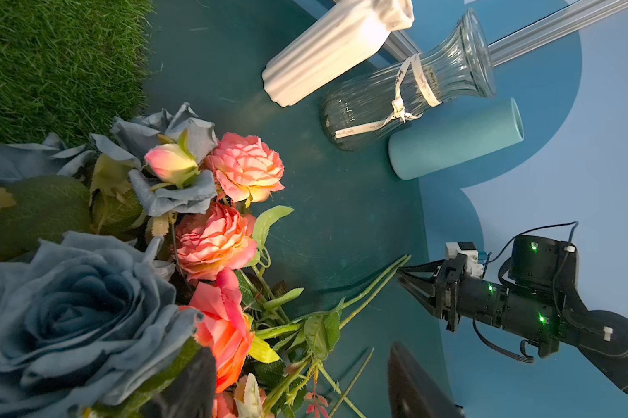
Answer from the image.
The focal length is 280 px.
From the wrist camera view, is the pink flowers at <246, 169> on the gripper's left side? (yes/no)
yes

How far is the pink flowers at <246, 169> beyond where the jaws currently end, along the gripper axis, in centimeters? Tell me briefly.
About 14.3 centimeters along the axis.

